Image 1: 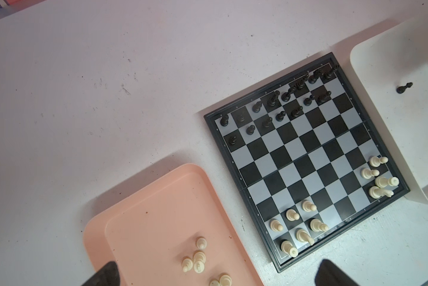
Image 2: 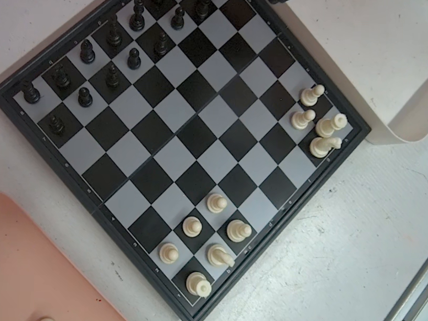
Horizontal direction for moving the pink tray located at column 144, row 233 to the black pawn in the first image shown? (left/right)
right
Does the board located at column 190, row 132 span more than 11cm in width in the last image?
yes
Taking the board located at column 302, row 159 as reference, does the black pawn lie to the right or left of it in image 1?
right
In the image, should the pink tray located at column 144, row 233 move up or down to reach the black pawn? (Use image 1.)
up
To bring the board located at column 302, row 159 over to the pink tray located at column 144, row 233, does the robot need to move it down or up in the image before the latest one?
down
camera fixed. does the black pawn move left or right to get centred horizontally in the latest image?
right
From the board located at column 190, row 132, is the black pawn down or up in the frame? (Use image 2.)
up
